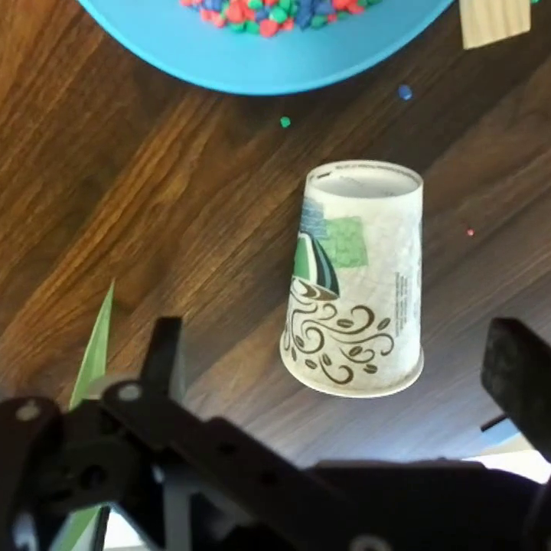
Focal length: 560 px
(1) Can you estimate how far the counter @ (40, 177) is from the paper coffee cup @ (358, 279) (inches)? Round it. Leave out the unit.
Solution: 8
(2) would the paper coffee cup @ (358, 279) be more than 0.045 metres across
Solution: yes
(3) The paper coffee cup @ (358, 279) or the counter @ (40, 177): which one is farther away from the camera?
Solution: counter
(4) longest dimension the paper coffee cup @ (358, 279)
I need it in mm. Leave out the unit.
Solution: 135
